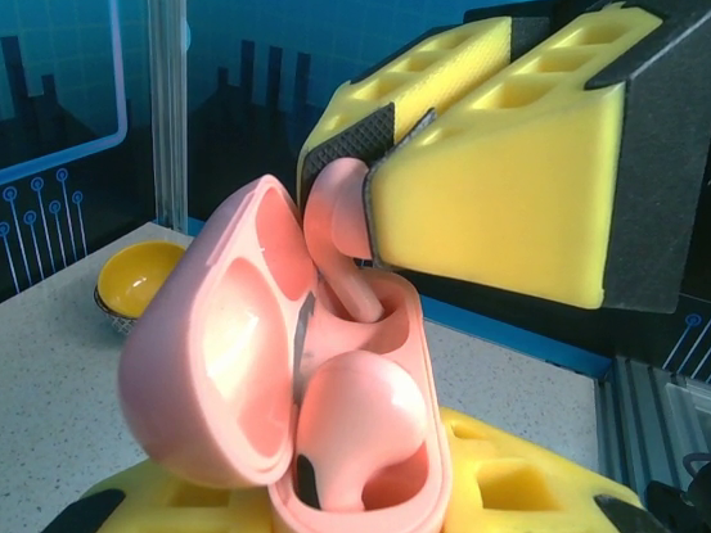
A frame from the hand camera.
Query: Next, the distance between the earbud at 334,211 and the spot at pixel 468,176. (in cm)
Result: Roughly 2.2 centimeters.
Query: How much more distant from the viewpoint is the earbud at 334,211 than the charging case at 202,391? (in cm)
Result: Roughly 4.0 centimeters.
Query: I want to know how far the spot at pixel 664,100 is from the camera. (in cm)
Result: Roughly 7.4 centimeters.
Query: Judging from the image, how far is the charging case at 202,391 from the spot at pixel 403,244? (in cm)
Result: Roughly 4.4 centimeters.
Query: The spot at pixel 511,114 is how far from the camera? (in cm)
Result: Roughly 7.3 centimeters.
